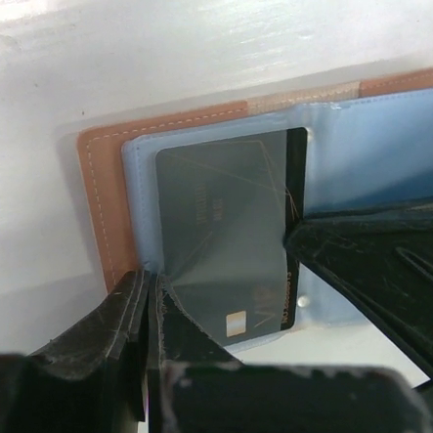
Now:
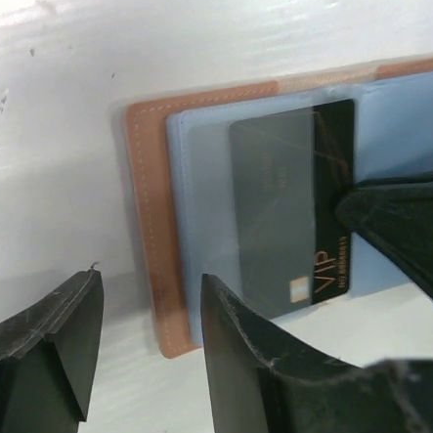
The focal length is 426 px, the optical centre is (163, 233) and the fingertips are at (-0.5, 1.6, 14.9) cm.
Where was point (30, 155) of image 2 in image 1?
out of view
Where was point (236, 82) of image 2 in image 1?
[203, 102]
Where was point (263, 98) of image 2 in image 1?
[229, 120]
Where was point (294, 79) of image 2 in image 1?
[266, 98]
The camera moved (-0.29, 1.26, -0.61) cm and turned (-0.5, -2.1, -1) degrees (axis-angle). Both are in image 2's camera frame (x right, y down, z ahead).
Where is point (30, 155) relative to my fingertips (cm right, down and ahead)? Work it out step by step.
In image 1: out of view, so can't triangulate
Depth by eye ≈ 14.1 cm
Right of the camera = (x − centre x) × depth / focal length = (30 − 163) × 14.1 / 426 = -4.4 cm
Down from the camera = (y − centre y) × depth / focal length = (155 − 233) × 14.1 / 426 = -2.6 cm
From the fingertips = (right, down, depth) − fingertips = (-4.4, -2.6, 14.1) − (-0.5, 1.6, 14.9) = (-3.9, -4.2, -0.8) cm
Would closing now pinch that exact spot? no
